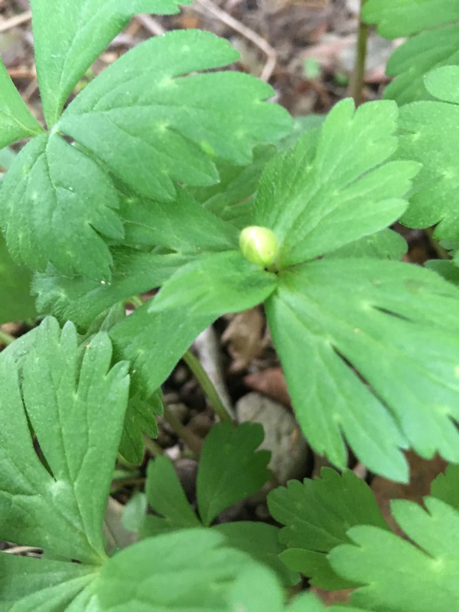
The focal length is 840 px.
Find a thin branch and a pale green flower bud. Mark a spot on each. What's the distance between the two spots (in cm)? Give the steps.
Thin branch: at (207, 385), depth ≈ 21.6 cm
Pale green flower bud: at (258, 245), depth ≈ 15.9 cm
Gap across the image ≈ 3.4 cm
Depth gap = 21.6 - 15.9 = 5.7 cm
Distance = √(gap across the image² + depth gap²) = √(3.4² + 5.7²) = 6.6 cm
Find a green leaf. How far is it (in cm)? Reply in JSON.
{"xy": [174, 112], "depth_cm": 16.4}
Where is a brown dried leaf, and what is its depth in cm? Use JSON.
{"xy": [245, 337], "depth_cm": 24.7}
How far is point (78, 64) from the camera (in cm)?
17.4
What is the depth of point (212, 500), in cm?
20.4
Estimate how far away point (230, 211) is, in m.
0.189
